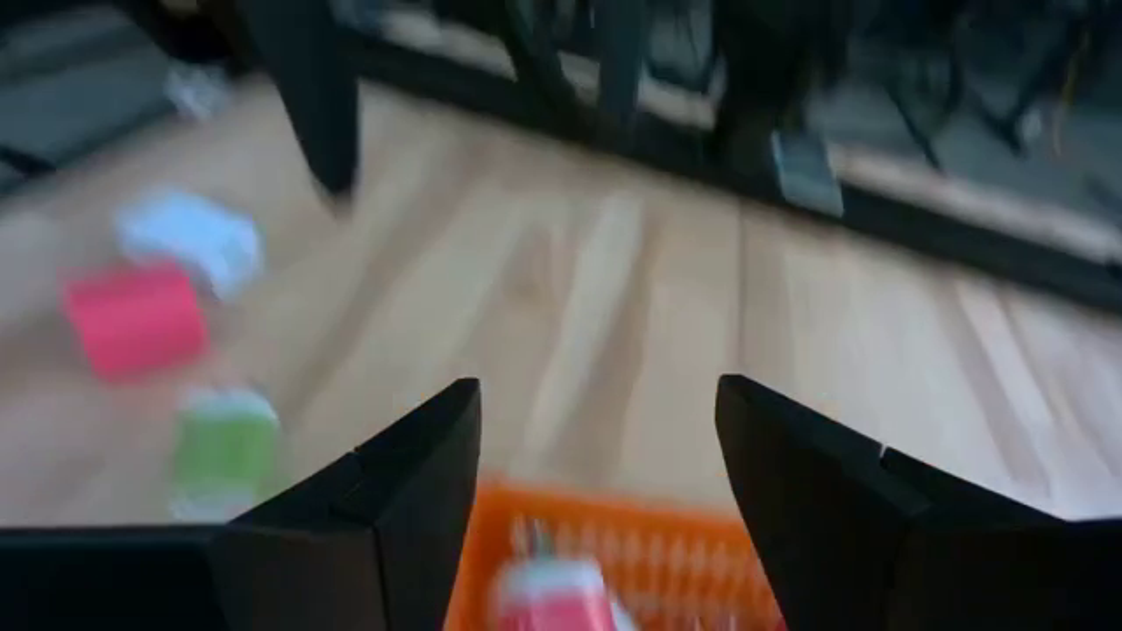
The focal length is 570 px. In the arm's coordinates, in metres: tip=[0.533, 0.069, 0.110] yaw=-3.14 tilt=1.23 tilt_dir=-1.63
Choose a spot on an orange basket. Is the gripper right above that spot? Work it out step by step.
Orange basket: at (675, 554)
Going straight down, the gripper lands at: (557, 562)
Error right in the picture ≈ 0.040 m
Error up in the picture ≈ 0.015 m
Picture right, in the arm's axes = (cos(yaw), sin(yaw)) = (cos(-3.14), sin(-3.14)) = (-1.000, -0.002)
Picture up, in the arm's axes = (-sin(yaw), cos(yaw)) = (0.002, -1.000)
Move = error right × picture right + error up × picture up = 0.040 × (-1.000, -0.002) + 0.015 × (0.002, -1.000) = (-0.040, -0.015) m
Goal = tip + move = (0.533, 0.069) + (-0.040, -0.015) = (0.493, 0.054) m
Distance to move = √((-0.040)² + (-0.015)²) = 0.043 m
Lined up (within 0.02 m)? 0.043 ≥ 0.02, so no
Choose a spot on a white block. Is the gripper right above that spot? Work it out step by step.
White block: at (177, 226)
Going straight down, the gripper lands at: (557, 562)
Error right in the picture ≈ -0.175 m
Error up in the picture ≈ 0.152 m
Picture right, in the arm's axes = (cos(yaw), sin(yaw)) = (cos(-3.14), sin(-3.14)) = (-1.000, -0.002)
Picture up, in the arm's axes = (-sin(yaw), cos(yaw)) = (0.002, -1.000)
Move = error right × picture right + error up × picture up = -0.175 × (-1.000, -0.002) + 0.152 × (0.002, -1.000) = (0.175, -0.152) m
Goal = tip + move = (0.533, 0.069) + (0.175, -0.152) = (0.708, -0.083) m
Distance to move = √(0.175² + (-0.152)²) = 0.232 m
Lined up (within 0.02 m)? 0.232 ≥ 0.02, so no
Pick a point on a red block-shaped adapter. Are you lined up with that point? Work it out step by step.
Red block-shaped adapter: at (134, 309)
Going straight down, the gripper lands at: (557, 562)
Error right in the picture ≈ -0.160 m
Error up in the picture ≈ 0.091 m
Picture right, in the arm's axes = (cos(yaw), sin(yaw)) = (cos(-3.14), sin(-3.14)) = (-1.000, -0.002)
Picture up, in the arm's axes = (-sin(yaw), cos(yaw)) = (0.002, -1.000)
Move = error right × picture right + error up × picture up = -0.160 × (-1.000, -0.002) + 0.091 × (0.002, -1.000) = (0.160, -0.091) m
Goal = tip + move = (0.533, 0.069) + (0.160, -0.091) = (0.693, -0.022) m
Distance to move = √(0.160² + (-0.091)²) = 0.184 m
Lined up (within 0.02 m)? 0.184 ≥ 0.02, so no
